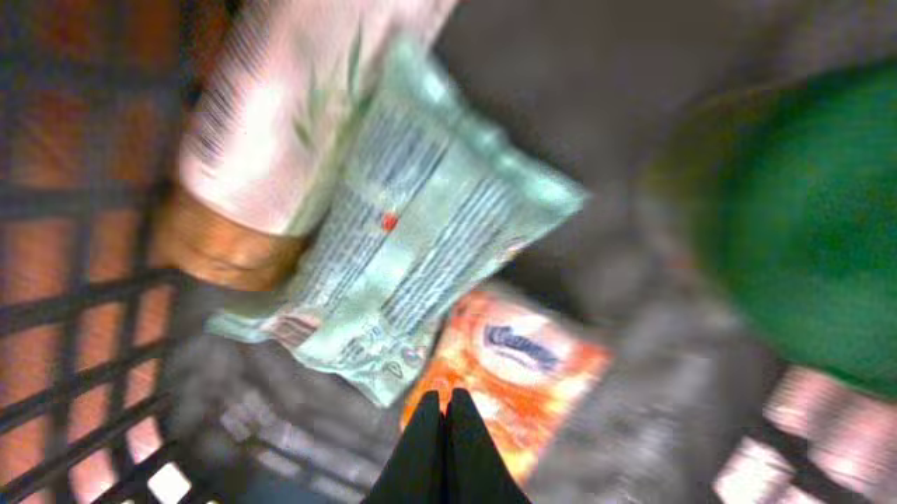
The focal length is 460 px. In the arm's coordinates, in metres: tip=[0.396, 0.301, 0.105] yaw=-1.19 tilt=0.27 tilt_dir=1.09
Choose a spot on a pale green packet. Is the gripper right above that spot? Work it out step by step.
Pale green packet: at (408, 238)
Where the gripper would land: (484, 296)
Offset right in the image ≈ -0.025 m
Offset up in the image ≈ 0.023 m
Image right, in the arm's axes = (cos(yaw), sin(yaw)) = (cos(-1.19), sin(-1.19)) = (0.372, -0.928)
Image up, in the arm's axes = (-sin(yaw), cos(yaw)) = (0.928, 0.372)
Move = offset right * image right + offset up * image up = -0.025 * (0.372, -0.928) + 0.023 * (0.928, 0.372) = (0.012, 0.032) m
Target = tip + move = (0.396, 0.301) + (0.012, 0.032) = (0.408, 0.333) m
Length of the move = sqrt(0.012^2 + 0.032^2) = 0.034 m
Lined up (within 0.02 m)? 0.034 >= 0.02, so no
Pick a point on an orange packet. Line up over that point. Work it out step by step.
Orange packet: at (526, 366)
Where the gripper would land: (484, 296)
Offset right in the image ≈ 0.016 m
Offset up in the image ≈ -0.026 m
Image right, in the arm's axes = (cos(yaw), sin(yaw)) = (cos(-1.19), sin(-1.19)) = (0.372, -0.928)
Image up, in the arm's axes = (-sin(yaw), cos(yaw)) = (0.928, 0.372)
Move = offset right * image right + offset up * image up = 0.016 * (0.372, -0.928) + (-0.026) * (0.928, 0.372) = (-0.018, -0.025) m
Target = tip + move = (0.396, 0.301) + (-0.018, -0.025) = (0.378, 0.276) m
Length of the move = sqrt((-0.018)^2 + (-0.025)^2) = 0.031 m
Lined up before the move (within 0.02 m)? 0.031 >= 0.02, so no
